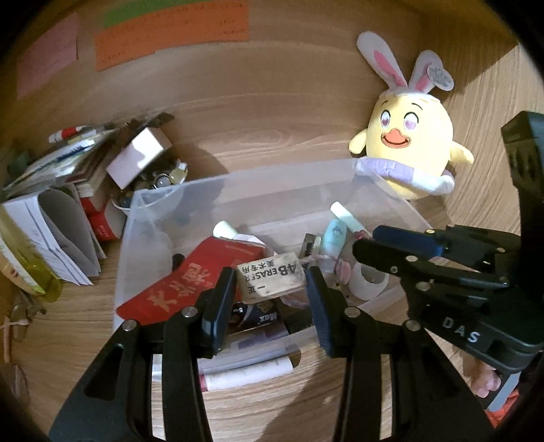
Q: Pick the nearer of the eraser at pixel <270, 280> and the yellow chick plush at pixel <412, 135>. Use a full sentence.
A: The nearer to the camera, of the eraser at pixel <270, 280> and the yellow chick plush at pixel <412, 135>, is the eraser.
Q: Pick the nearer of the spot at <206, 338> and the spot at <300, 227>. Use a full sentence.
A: The nearer to the camera, of the spot at <206, 338> and the spot at <300, 227>, is the spot at <206, 338>.
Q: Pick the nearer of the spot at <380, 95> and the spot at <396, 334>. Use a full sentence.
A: The nearer to the camera, of the spot at <380, 95> and the spot at <396, 334>, is the spot at <396, 334>.
